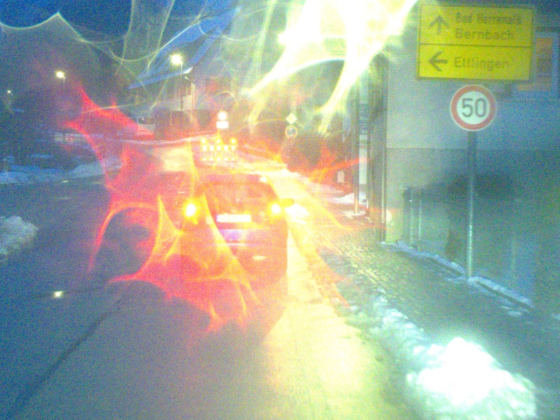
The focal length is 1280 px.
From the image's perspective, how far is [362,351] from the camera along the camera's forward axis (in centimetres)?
1127

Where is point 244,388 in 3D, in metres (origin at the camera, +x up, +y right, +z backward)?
(-1.29, -0.26, -9.29)

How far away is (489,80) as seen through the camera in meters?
16.3

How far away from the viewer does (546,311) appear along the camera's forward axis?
12.9m

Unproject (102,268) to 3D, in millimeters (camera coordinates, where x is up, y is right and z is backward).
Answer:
(-904, -2767, -19805)

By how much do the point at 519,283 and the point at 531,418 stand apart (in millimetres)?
7220

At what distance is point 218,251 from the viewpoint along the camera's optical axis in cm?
1891

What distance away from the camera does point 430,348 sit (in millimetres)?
10148

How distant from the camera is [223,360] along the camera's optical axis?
10.6 meters

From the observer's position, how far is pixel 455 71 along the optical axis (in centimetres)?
1630

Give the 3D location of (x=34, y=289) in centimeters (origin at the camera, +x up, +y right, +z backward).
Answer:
(-103, -319, -1652)

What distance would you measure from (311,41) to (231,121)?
20.8ft

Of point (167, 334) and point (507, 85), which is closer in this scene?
point (167, 334)

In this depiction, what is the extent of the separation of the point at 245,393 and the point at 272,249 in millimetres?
9875

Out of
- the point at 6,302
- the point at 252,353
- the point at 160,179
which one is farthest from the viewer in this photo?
the point at 160,179

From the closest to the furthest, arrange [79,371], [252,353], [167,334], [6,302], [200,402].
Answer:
[200,402] < [79,371] < [252,353] < [167,334] < [6,302]

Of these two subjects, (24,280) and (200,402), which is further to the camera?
(24,280)

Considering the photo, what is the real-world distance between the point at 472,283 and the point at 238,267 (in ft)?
13.3

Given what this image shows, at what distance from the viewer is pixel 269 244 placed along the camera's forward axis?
18.8 meters

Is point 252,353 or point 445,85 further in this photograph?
point 445,85

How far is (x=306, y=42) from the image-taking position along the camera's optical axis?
7336 cm

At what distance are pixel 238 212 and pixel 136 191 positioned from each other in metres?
1.55

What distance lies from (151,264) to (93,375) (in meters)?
8.96
